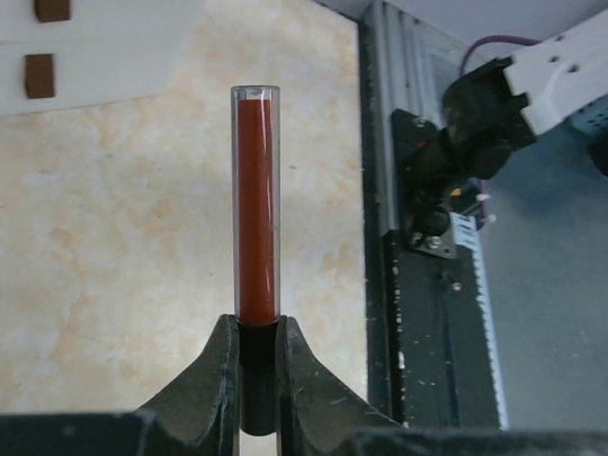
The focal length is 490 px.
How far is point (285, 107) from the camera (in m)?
0.530
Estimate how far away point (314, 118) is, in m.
0.545
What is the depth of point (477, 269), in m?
0.551
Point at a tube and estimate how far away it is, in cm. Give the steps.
Pixel: (253, 98)
Endpoints: (255, 86), (255, 325)
Size in pixels = 325 − 86 = 239 px
Physical size ≈ 6.5 cm
Depth = focal length × physical size / size in pixels = 490 × 6.5 / 239 = 13.3 cm
